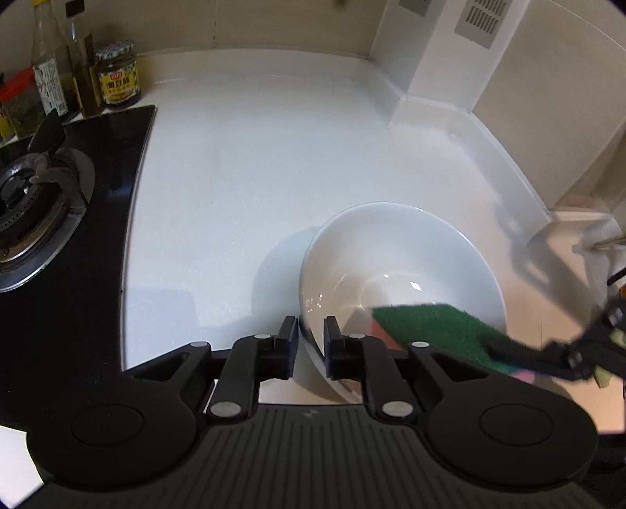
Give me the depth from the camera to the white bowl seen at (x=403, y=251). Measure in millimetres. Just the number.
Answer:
224
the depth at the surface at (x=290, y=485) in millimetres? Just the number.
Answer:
40
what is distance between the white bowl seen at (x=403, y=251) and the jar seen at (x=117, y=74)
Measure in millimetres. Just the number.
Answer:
429
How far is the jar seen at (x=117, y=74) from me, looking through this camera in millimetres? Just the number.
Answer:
279
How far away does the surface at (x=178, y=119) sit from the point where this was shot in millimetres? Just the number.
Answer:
334
